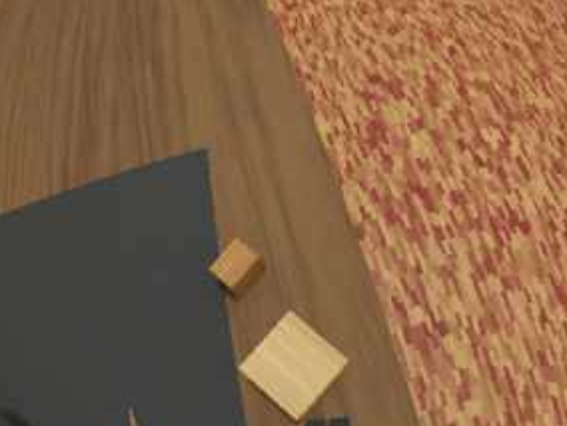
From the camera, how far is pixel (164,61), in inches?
16

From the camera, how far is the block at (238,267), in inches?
11

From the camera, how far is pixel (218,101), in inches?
15

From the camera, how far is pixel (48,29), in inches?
20

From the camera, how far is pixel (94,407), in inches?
11

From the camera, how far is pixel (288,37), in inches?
57

